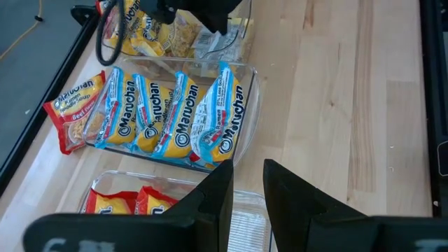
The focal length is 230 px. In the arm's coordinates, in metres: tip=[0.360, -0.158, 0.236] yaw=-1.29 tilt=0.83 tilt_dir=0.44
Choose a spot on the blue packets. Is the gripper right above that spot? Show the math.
Blue packets: pixel (171, 115)
Where the gripper would land: (264, 218)
Error right in the picture ≈ -0.117 m
Error up in the picture ≈ 0.128 m
Picture right, in the arm's axes = (cos(yaw), sin(yaw)) = (cos(-1.29), sin(-1.29)) = (0.277, -0.961)
Picture up, in the arm's axes = (-sin(yaw), cos(yaw)) = (0.961, 0.277)
Move = error right * picture right + error up * picture up = -0.117 * (0.277, -0.961) + 0.128 * (0.961, 0.277) = (0.091, 0.148) m
New position = tip + move = (0.360, -0.158) + (0.091, 0.148) = (0.451, -0.010) m
Length of the move = sqrt(0.091^2 + 0.148^2) = 0.174 m
Lined up (within 0.02 m)? 0.174 >= 0.02, so no
